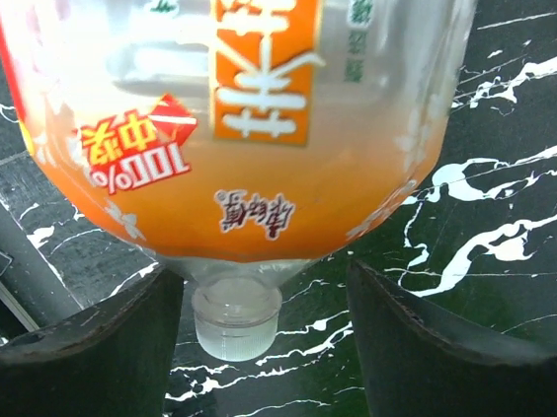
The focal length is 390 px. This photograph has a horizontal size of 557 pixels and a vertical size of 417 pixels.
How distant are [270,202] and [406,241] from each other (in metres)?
0.11

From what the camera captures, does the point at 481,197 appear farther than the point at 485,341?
Yes

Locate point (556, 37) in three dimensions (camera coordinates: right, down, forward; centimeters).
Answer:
(10.4, -6.4, 14.8)

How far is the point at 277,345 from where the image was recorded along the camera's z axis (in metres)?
0.20

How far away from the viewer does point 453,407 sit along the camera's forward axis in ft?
0.21

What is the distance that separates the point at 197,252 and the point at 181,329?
111 mm

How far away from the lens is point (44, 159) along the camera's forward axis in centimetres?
8.3

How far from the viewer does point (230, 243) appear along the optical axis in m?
0.09

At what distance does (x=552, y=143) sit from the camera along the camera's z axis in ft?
0.54

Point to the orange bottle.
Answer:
[238, 128]

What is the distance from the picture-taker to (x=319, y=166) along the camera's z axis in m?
0.08

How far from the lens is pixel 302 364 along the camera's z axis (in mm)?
203

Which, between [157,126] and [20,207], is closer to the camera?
[157,126]

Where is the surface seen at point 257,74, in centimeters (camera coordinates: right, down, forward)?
(-0.4, -2.4, 7.1)

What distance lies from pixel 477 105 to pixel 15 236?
203 mm

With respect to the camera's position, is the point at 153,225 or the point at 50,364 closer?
the point at 50,364

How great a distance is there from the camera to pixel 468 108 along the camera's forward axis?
15.6cm

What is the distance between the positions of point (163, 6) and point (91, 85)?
0.79 inches

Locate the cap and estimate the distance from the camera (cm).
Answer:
(238,320), 12.9 cm
